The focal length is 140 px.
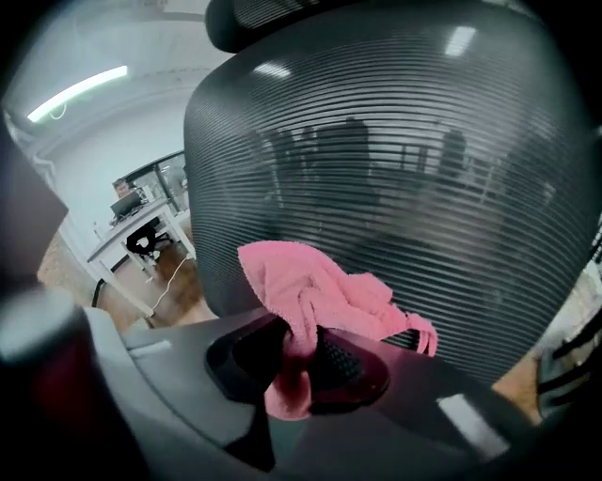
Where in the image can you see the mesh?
[404,160]

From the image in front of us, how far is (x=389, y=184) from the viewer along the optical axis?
0.077 m

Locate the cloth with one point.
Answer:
(321, 291)

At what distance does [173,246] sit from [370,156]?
256.0 centimetres

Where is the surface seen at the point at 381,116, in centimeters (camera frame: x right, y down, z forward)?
(5.0, -7.8, 6.7)

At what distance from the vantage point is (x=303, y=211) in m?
0.111

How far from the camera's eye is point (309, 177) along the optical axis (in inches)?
4.04

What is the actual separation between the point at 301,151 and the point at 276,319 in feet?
0.390

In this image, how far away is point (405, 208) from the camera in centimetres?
7.5

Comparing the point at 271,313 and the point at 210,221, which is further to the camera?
the point at 210,221

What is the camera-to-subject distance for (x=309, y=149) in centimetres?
9.8

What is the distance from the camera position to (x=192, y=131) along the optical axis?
0.158 meters

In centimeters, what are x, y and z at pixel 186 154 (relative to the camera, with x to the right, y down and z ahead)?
(-19.3, -14.0, 17.8)

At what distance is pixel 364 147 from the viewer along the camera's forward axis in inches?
3.09

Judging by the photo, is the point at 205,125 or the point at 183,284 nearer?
the point at 205,125

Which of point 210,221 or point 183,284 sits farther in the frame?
point 183,284

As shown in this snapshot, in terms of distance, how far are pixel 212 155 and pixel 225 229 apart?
10.1 cm

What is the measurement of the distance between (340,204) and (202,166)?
198 mm

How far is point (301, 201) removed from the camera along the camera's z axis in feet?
0.361
